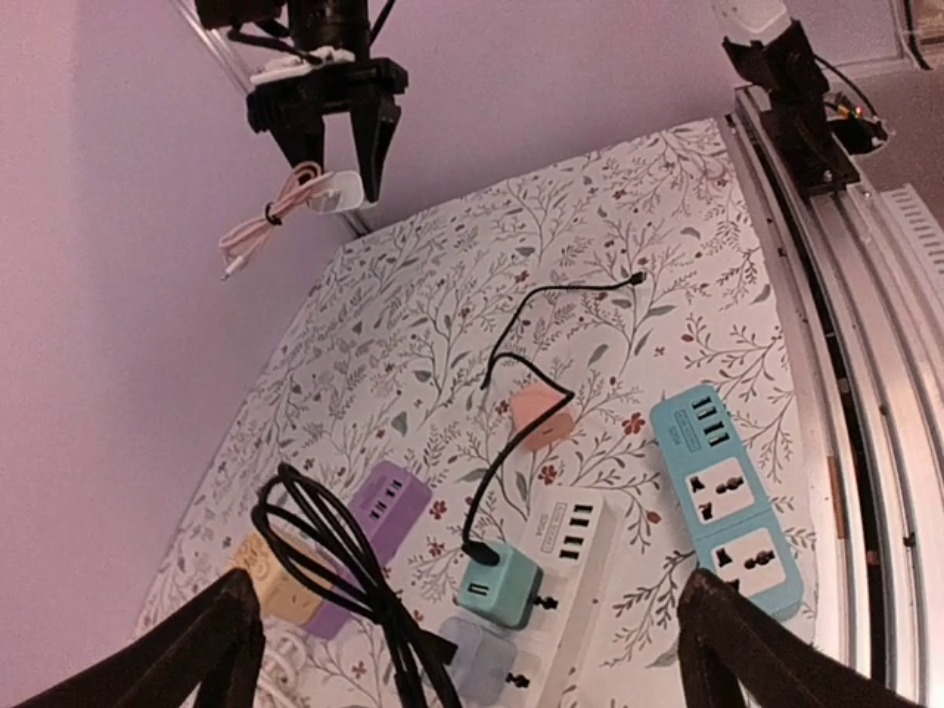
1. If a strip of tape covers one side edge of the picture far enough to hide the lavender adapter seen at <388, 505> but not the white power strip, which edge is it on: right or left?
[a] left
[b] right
[a] left
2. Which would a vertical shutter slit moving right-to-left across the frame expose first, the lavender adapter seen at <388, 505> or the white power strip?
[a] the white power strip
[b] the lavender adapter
[a] the white power strip
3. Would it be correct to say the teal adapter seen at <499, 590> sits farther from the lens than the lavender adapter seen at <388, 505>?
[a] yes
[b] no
[b] no
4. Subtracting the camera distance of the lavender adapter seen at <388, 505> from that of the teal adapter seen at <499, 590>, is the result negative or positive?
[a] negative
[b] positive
[a] negative
